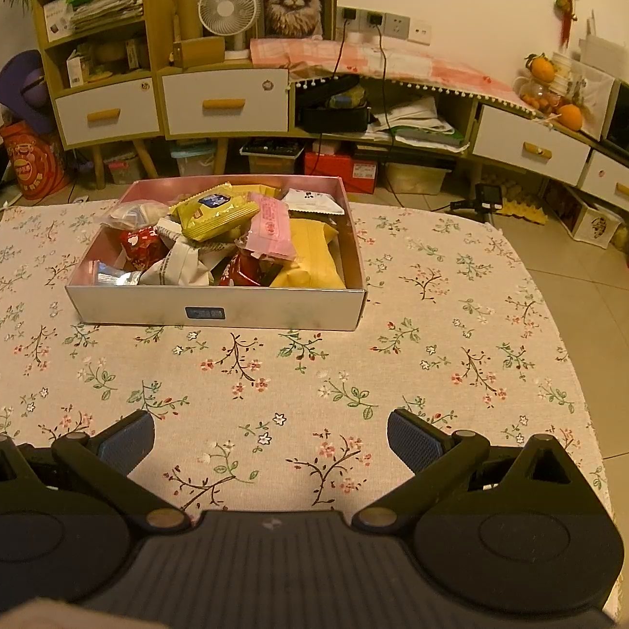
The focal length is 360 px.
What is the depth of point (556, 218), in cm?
106.0
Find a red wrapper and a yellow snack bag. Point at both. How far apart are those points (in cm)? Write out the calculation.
Red wrapper: pixel (142, 245), depth ≈ 30.6 cm
Yellow snack bag: pixel (312, 269), depth ≈ 29.0 cm
Offset in the image plane ≈ 15.2 cm
Depth offset = 30.6 - 29.0 = 1.6 cm
Straight-line distance = sqrt(offset in the image plane^2 + depth offset^2) = sqrt(15.2^2 + 1.6^2) = 15.3 cm
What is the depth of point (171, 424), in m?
0.24
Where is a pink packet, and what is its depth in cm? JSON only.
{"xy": [269, 236], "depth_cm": 27.0}
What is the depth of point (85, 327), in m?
0.31
